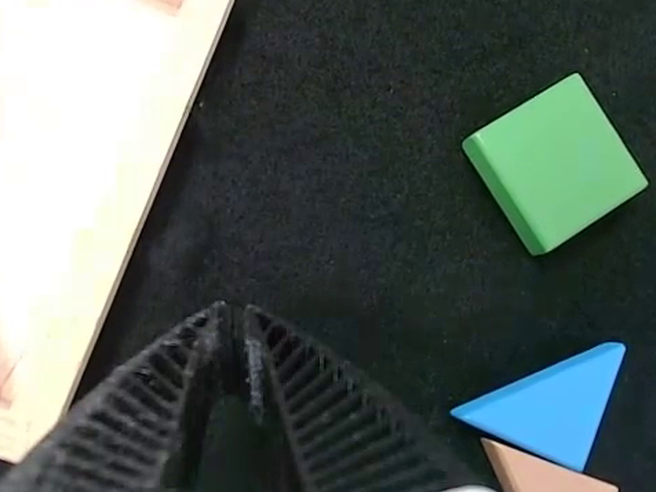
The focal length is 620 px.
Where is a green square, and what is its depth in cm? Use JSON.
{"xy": [554, 161], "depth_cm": 16.2}
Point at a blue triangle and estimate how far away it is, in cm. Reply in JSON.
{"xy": [547, 412], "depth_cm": 15.4}
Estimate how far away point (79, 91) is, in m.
0.152
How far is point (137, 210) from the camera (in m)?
0.145
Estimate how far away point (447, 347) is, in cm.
16.0
